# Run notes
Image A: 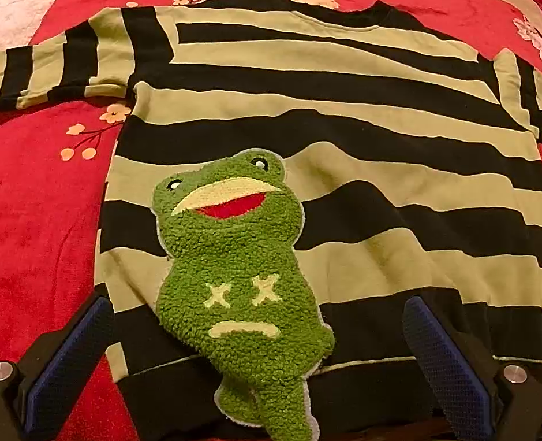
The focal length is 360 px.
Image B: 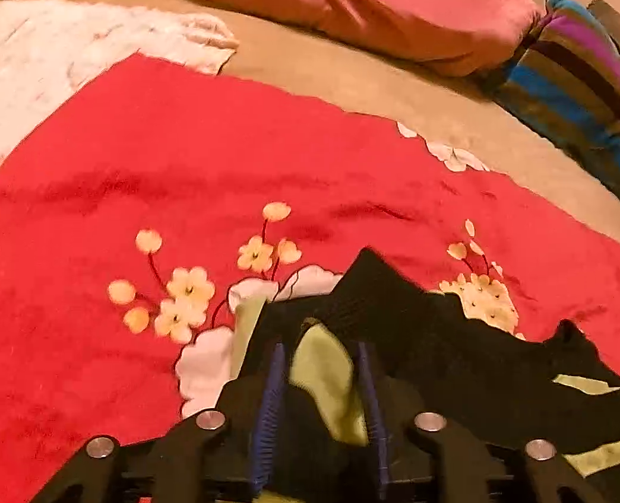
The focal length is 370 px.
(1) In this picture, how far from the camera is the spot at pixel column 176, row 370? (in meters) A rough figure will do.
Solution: 0.17 metres
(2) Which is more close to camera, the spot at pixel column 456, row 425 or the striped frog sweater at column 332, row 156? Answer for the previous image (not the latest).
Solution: the spot at pixel column 456, row 425
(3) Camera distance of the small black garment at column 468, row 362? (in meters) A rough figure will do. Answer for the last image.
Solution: 0.21 metres
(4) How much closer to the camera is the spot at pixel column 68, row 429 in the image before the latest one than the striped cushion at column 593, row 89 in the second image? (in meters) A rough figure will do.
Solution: 0.39 metres
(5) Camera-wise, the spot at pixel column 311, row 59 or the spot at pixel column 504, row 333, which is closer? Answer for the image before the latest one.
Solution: the spot at pixel column 504, row 333
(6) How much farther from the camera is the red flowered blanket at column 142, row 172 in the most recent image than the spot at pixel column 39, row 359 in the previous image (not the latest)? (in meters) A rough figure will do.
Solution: 0.15 metres
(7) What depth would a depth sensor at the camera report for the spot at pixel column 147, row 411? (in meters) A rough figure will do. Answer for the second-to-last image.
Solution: 0.19 metres
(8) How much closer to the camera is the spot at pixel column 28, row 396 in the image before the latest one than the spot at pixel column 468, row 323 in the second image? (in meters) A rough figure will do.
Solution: 0.18 metres
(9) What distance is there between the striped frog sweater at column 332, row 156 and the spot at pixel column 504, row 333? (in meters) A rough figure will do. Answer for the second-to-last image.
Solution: 0.19 metres
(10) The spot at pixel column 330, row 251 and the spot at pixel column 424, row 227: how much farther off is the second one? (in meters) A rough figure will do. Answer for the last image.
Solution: 0.05 metres
